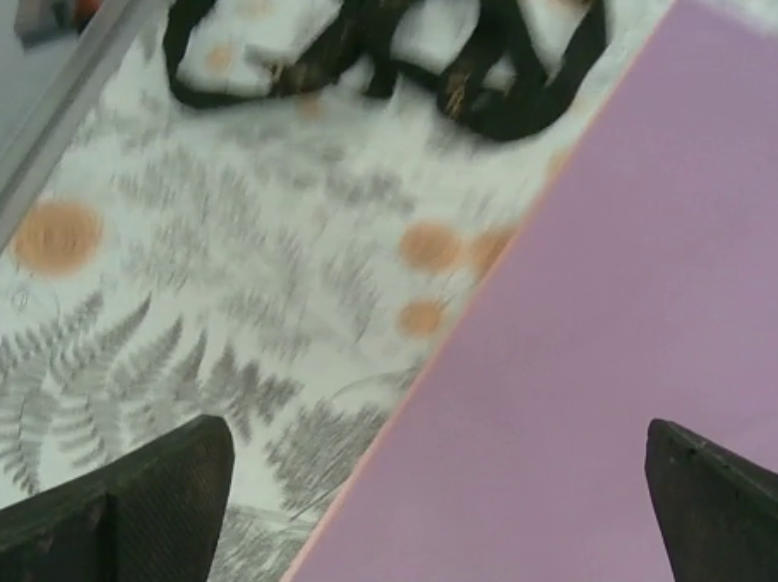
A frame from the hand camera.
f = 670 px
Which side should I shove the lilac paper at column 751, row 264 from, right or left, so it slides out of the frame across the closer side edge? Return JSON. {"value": "left"}
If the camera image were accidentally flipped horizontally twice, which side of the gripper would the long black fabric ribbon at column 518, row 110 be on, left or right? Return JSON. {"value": "right"}
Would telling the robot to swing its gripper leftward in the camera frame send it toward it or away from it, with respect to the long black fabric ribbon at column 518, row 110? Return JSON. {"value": "away from it"}
